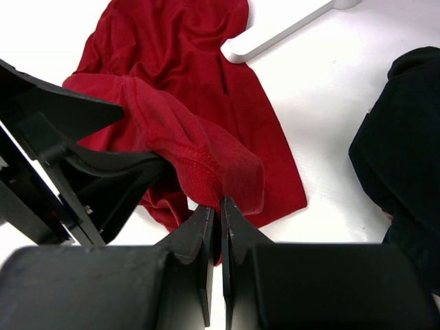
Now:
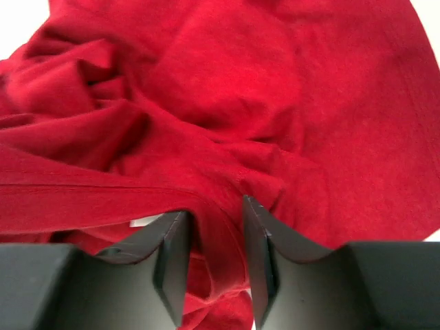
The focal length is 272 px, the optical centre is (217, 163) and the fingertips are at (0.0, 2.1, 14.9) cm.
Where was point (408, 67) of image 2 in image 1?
[265, 128]
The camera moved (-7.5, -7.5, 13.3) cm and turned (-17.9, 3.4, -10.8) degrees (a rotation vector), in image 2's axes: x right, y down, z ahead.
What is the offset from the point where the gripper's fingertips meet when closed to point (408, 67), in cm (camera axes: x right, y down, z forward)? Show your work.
In image 1: (265, 128)
Lens distortion: small
Without the rotation = (265, 128) rotated by (17.9, -3.4, 10.8) degrees = (267, 46)
Parallax in x = 267 - 408 = -141 px
Pixels from centre = 267 - 217 = 50 px
Depth = (focal length * move right - pixels from centre * move ahead) / parallax = (272 * (-7.5) - 50 * 13.3) / (-141) = (-2040 - 665) / (-141) = -2705 / (-141) = 19.2 cm
Right of the camera: about 13.7 cm
Down from the camera: about -6.9 cm
Offset = (right, down, depth) - fingertips = (13.7, -6.9, 19.2) - (0.0, 2.1, 14.9) = (13.7, -9.0, 4.3) cm
Would closing now pinch that exact spot? no
